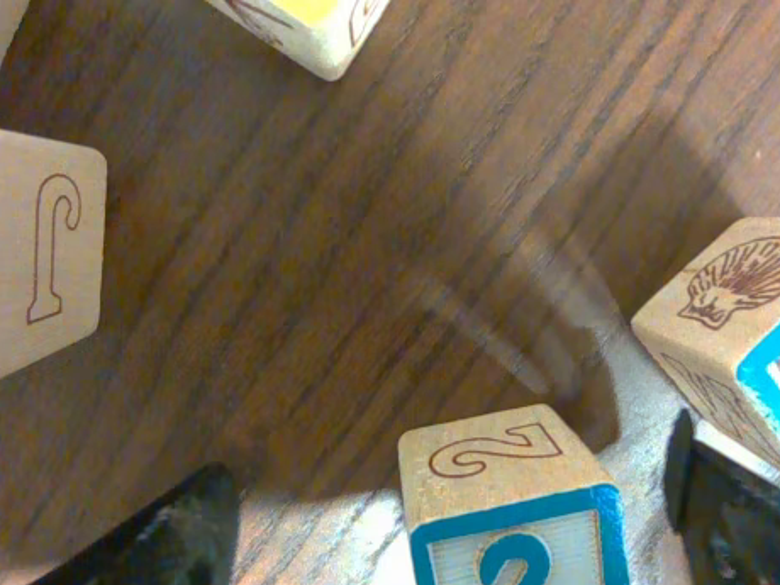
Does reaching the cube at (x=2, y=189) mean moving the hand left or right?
Left
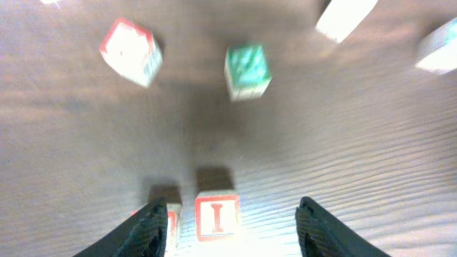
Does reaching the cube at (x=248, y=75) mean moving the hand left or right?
Right
